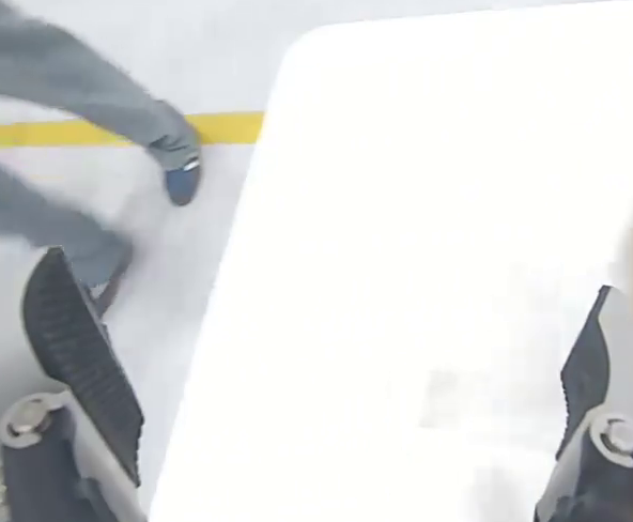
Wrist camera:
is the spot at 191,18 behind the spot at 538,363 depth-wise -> yes
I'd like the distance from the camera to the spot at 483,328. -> 39.8 cm
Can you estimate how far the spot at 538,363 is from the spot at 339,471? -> 17.5 cm
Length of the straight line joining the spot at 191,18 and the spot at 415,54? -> 135.8 cm
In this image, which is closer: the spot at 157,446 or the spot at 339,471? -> the spot at 339,471
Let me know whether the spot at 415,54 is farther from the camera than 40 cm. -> yes
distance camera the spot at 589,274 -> 38.2 cm
